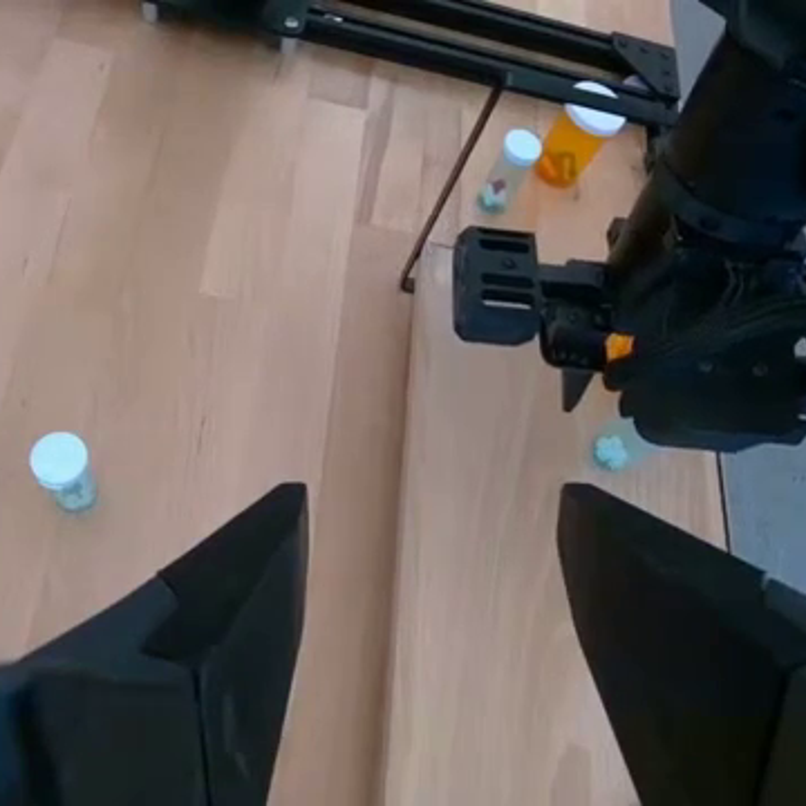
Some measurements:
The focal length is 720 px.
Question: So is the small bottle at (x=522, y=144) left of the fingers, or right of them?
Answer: right

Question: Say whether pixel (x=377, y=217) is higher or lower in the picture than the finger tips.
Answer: higher

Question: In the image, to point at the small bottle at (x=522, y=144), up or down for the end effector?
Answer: up

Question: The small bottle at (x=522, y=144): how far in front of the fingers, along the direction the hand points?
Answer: 0.43 m

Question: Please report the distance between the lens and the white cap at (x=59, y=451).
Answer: 0.35 m

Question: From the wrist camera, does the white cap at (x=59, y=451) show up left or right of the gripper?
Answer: left

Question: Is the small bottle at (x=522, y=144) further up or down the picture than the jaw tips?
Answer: up

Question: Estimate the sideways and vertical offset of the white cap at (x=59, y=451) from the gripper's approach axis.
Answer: left by 0.16 m, down by 0.09 m

